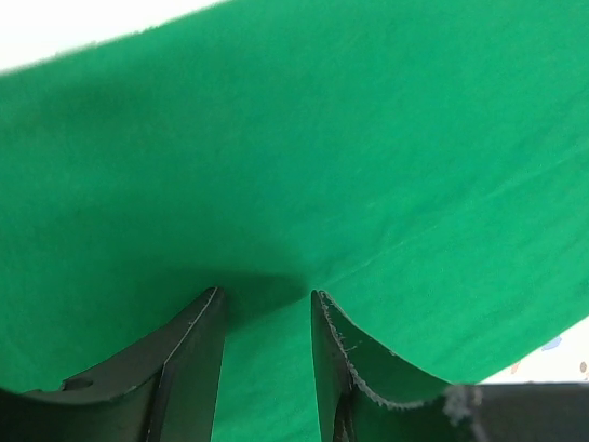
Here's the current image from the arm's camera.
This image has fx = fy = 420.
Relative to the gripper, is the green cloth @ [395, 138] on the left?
No
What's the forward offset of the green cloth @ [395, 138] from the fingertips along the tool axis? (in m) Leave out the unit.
0.051
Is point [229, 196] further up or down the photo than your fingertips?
Up
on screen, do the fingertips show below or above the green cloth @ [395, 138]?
Below
